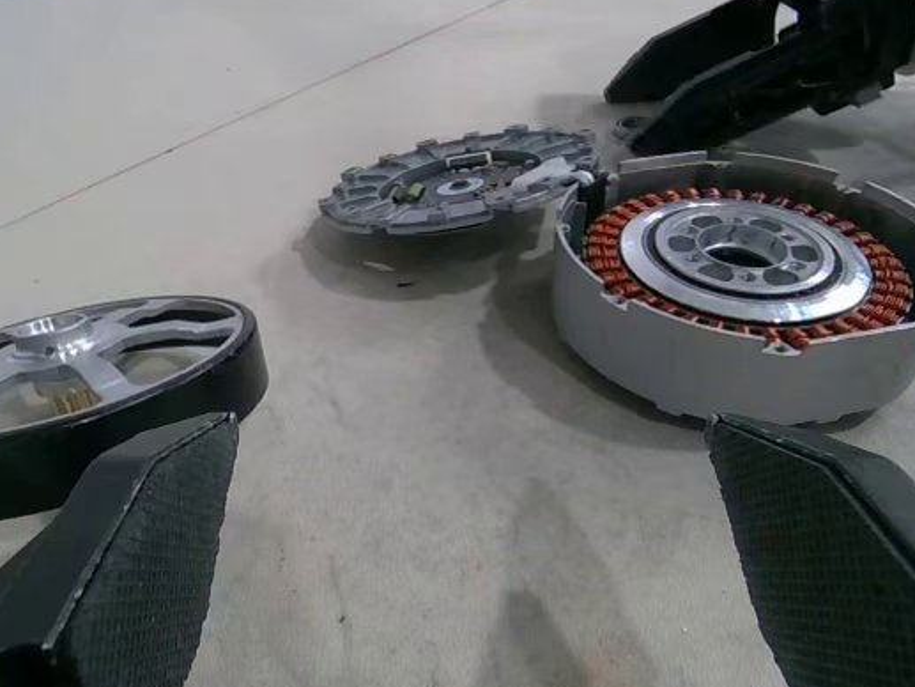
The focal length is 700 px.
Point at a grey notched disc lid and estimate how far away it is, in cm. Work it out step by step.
Pixel: (448, 186)
Edge pixels: (321, 205), (595, 159)
Size in pixels = √((595 − 321)² + (205 − 159)²) = 278 px
Actual size ≈ 8.6 cm
Depth = focal length × actual size / size in pixels = 700 × 8.6 / 278 = 21.7 cm
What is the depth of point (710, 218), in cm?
18.5
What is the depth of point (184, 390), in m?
0.130
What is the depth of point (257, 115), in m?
0.320
